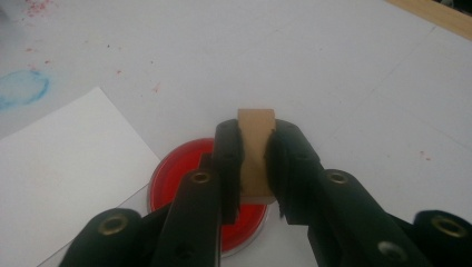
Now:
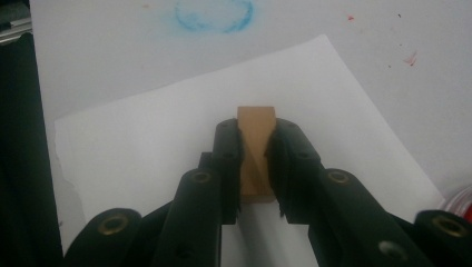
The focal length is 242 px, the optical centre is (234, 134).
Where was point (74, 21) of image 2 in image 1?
out of view
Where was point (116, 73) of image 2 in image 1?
out of view
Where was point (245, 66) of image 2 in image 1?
[40, 122]
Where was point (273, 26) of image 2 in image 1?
[63, 90]
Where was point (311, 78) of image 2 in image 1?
[87, 117]
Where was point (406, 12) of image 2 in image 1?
[157, 59]
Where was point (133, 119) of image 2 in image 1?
out of view
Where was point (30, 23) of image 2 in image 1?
out of view
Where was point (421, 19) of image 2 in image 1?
[165, 61]
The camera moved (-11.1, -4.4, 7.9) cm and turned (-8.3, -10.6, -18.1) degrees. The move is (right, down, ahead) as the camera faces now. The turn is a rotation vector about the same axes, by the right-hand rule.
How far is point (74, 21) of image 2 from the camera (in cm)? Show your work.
Same point in image 1: out of view, so can't triangulate
Depth by eye ≈ 14.5 cm
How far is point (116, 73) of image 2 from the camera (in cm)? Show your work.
Same point in image 1: out of view, so can't triangulate
Depth by eye ≈ 13.1 cm
